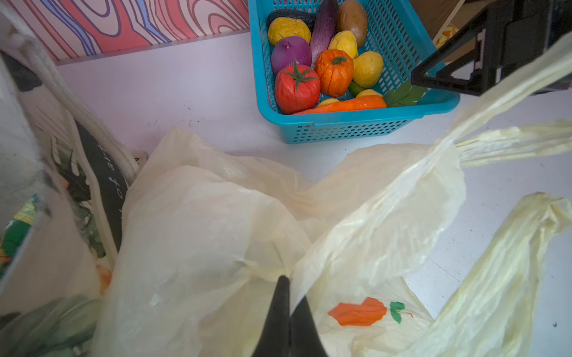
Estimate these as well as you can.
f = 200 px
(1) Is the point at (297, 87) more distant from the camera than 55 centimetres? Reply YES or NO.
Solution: NO
